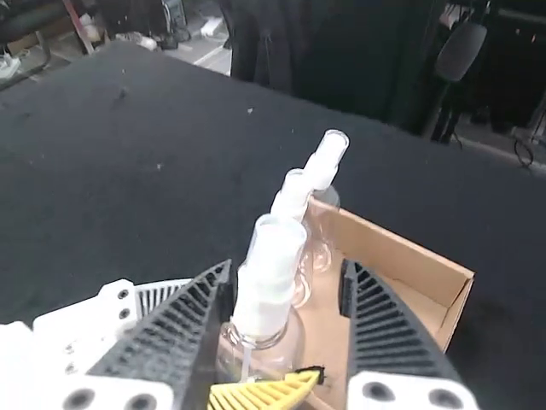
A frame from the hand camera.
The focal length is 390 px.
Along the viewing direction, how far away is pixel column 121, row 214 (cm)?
39.3 centimetres
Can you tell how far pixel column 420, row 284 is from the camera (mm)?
319 millimetres
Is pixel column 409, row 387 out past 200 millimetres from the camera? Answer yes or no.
no
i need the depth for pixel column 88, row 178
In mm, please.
429 millimetres
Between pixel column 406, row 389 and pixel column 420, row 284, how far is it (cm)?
26.4 centimetres
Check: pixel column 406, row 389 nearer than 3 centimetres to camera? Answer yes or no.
no
